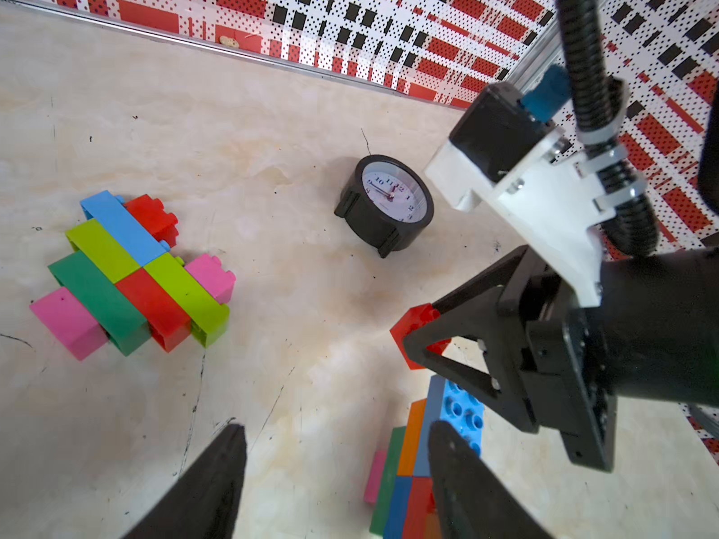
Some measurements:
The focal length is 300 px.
**If a zoomed-in crop is centered on the long red block near (167,319) and I want it on the pink block near (59,309) instead, which way do I slide the crop, right or left?**
Left.

**Suppose the photo is turned upside down. Does the blue block near (102,206) end up nearer the top than the pink block near (59,309)?**
No.

**In top-left-origin pixel coordinates, is the y of the pink block near (59,309) minus the y of the blue block near (102,206) negative or positive?**
Positive.

**Starting at the long red block near (167,319) in the picture, which direction, left or right, leads horizontally to the pink block near (59,309)?**
Left.

